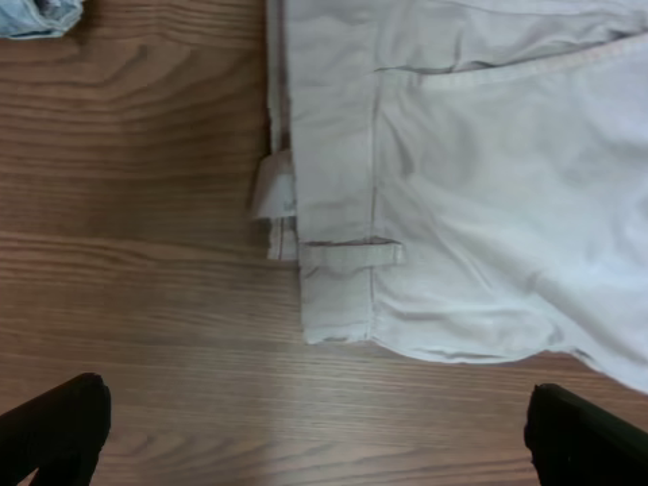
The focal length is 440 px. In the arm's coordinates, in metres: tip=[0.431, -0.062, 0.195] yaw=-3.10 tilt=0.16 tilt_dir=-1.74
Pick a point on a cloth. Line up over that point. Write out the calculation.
Cloth: at (523, 128)
Spot straight below the gripper: (310, 203)
Error right in the image ≈ 0.133 m
Error up in the image ≈ 0.050 m
Image right, in the arm's axes = (cos(yaw), sin(yaw)) = (cos(-3.10), sin(-3.10)) = (-0.999, -0.042)
Image up, in the arm's axes = (-sin(yaw), cos(yaw)) = (0.042, -0.999)
Move = error right × image right + error up × image up = 0.133 × (-0.999, -0.042) + 0.050 × (0.042, -0.999) = (-0.131, -0.056) m
Target = tip + move = (0.431, -0.062) + (-0.131, -0.056) = (0.300, -0.118) m
Length of the move = √((-0.131)² + (-0.056)²) = 0.142 m
Lined up before moving (within 0.02 m)? 0.142 ≥ 0.02, so no
